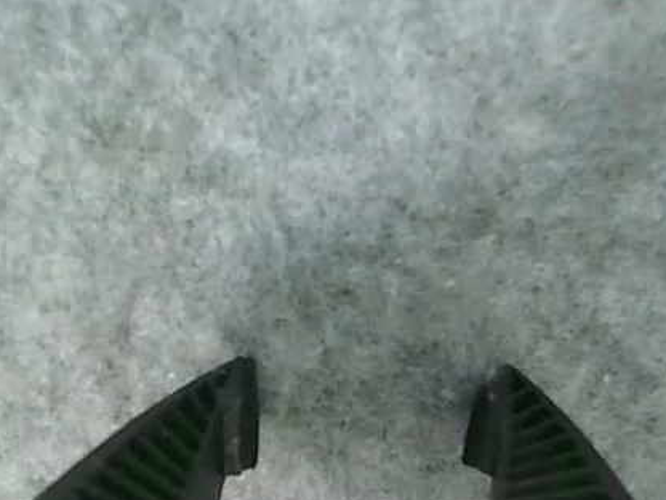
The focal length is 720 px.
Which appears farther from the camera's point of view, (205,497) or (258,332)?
(258,332)

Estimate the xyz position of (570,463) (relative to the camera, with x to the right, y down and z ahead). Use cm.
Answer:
(3.3, 2.9, 10.0)

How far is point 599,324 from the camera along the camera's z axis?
0.400ft

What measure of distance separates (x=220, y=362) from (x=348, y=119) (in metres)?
0.04

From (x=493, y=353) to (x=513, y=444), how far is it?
0.070 feet

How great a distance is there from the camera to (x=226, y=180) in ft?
0.36

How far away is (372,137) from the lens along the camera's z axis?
0.365 feet

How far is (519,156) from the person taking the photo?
114 millimetres

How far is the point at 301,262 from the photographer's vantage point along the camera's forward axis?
0.12 meters

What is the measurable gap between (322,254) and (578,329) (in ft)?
0.15

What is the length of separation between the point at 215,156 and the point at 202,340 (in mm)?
30

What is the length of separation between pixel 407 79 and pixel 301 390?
53 millimetres

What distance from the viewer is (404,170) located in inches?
4.45

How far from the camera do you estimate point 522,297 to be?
120 mm

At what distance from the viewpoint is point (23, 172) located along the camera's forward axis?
10.8 cm

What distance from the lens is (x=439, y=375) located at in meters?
0.12

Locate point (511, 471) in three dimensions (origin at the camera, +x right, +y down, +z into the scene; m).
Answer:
(0.024, 0.030, 0.098)

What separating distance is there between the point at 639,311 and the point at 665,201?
1.9cm

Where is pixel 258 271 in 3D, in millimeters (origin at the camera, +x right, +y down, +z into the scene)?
(-12, 3, 115)

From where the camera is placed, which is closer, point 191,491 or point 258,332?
point 191,491
